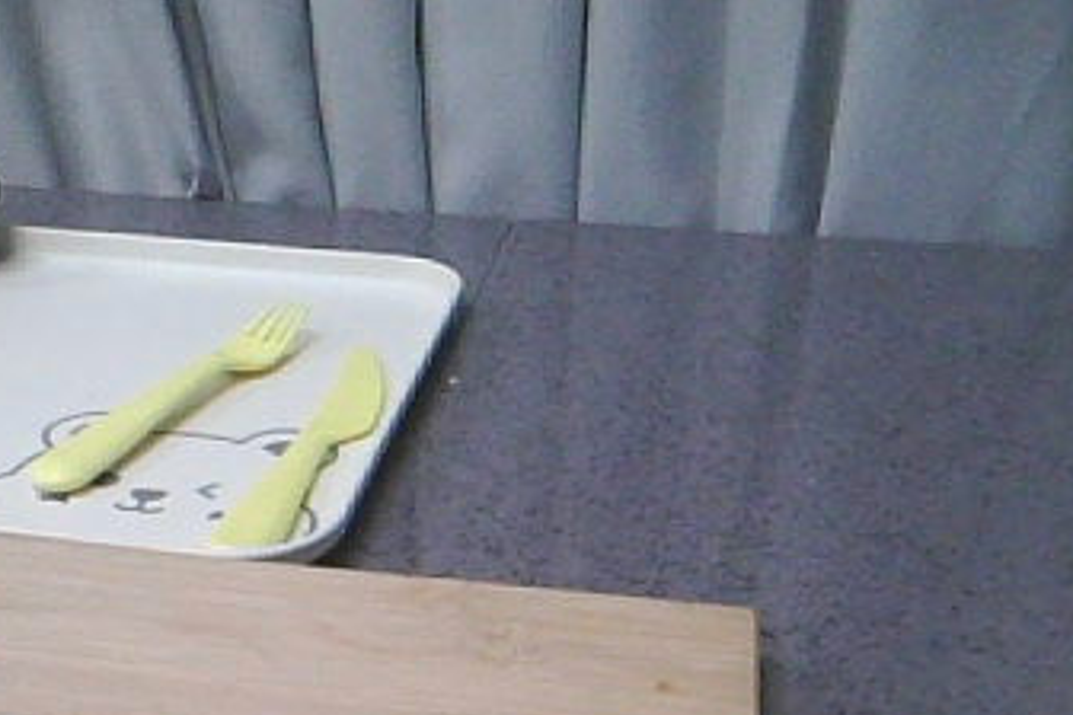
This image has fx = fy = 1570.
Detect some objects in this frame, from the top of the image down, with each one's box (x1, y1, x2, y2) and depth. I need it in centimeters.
1. yellow plastic fork: [26, 303, 307, 495], 60.7 cm
2. yellow plastic knife: [211, 348, 386, 546], 48.5 cm

